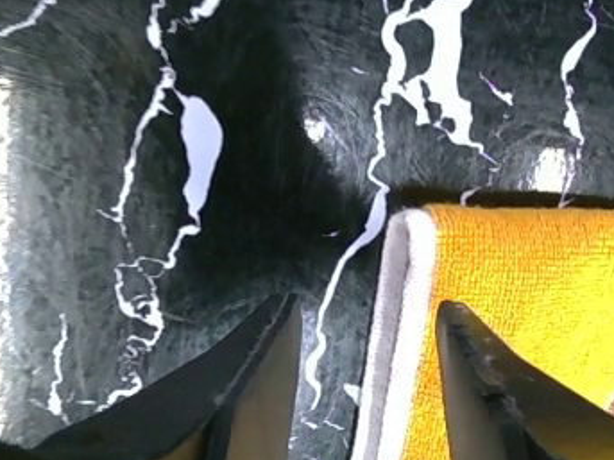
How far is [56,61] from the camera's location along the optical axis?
0.483ft

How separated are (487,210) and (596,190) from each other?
37mm

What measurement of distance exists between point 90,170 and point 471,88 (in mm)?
89

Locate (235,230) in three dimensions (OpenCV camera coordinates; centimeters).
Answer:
(-1.6, 0.0, 16.4)

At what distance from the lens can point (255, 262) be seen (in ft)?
0.548

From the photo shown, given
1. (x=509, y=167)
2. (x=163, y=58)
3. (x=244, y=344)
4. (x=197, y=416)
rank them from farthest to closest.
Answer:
(x=509, y=167) > (x=163, y=58) > (x=244, y=344) > (x=197, y=416)

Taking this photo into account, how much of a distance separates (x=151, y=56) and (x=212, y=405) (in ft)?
0.288

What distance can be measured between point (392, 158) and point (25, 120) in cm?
8.0

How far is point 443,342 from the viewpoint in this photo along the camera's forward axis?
144 mm

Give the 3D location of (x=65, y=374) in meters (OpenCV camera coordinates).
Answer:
(-0.055, 0.033, 0.167)

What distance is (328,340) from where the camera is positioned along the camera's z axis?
176mm

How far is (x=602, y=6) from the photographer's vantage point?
16.4cm

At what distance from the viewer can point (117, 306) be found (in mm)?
164

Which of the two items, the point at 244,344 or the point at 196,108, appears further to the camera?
the point at 196,108

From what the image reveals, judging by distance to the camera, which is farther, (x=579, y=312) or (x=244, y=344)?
(x=579, y=312)

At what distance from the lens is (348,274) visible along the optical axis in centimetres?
17.2

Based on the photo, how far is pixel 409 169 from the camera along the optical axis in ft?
0.549

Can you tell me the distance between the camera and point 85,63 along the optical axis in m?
0.148

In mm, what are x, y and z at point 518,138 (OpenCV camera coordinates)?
(53, -23, 170)

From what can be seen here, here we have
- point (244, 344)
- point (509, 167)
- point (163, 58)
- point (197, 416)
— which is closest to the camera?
point (197, 416)

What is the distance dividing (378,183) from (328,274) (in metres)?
0.025

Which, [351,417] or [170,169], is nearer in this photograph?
[170,169]

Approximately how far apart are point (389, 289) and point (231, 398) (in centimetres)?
8.5
